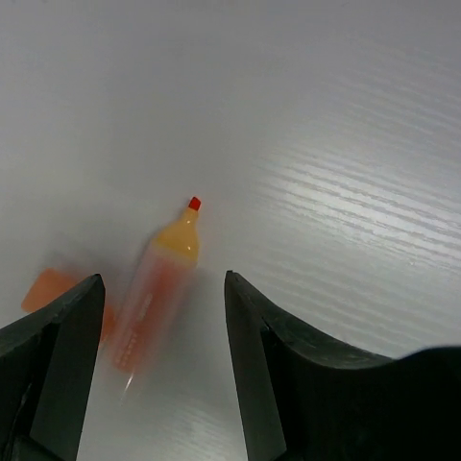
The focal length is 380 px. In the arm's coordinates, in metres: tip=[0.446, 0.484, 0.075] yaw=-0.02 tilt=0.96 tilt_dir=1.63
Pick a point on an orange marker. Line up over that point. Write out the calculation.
Orange marker: at (162, 276)
Where the gripper would land: (170, 280)
Offset right in the picture ≈ -0.003 m
Offset up in the picture ≈ 0.002 m
Picture right, in the arm's axes = (cos(yaw), sin(yaw)) = (cos(-0.02), sin(-0.02)) = (1.000, -0.020)
Picture up, in the arm's axes = (-sin(yaw), cos(yaw)) = (0.020, 1.000)
Move = offset right × picture right + offset up × picture up = -0.003 × (1.000, -0.020) + 0.002 × (0.020, 1.000) = (-0.003, 0.002) m
Target = tip + move = (0.446, 0.484) + (-0.003, 0.002) = (0.443, 0.486) m
Distance to move = √((-0.003)² + 0.002²) = 0.004 m
Already lined up (within 0.02 m)? 0.004 < 0.02, so yes
